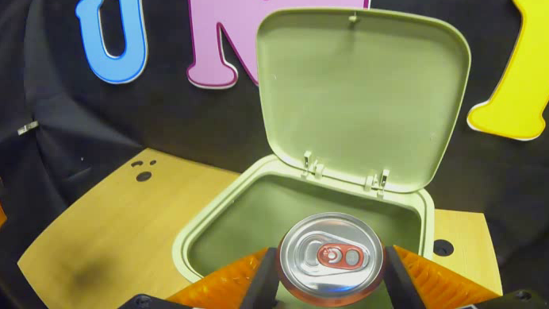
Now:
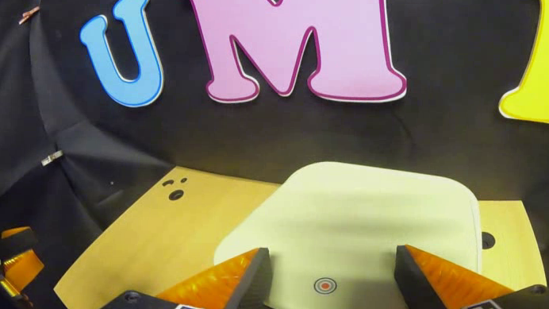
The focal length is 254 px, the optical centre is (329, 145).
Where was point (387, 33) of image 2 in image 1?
hidden
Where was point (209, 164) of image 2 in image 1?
[178, 148]
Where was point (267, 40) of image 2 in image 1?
[252, 31]
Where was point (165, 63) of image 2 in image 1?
[151, 44]
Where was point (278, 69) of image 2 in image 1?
[258, 60]
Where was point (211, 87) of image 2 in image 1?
[191, 71]
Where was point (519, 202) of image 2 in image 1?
[480, 215]
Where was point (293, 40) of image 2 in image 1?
hidden
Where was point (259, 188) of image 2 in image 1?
[223, 177]
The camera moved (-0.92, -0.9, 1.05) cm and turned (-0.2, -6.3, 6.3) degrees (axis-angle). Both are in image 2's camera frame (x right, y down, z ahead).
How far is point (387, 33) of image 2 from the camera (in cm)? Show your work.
Same point in image 1: hidden, so can't triangulate
Depth ≈ 29.5 cm
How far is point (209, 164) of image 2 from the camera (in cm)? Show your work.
Same point in image 1: (178, 148)
Lens distortion: too large to triangulate
Depth ≈ 67.5 cm
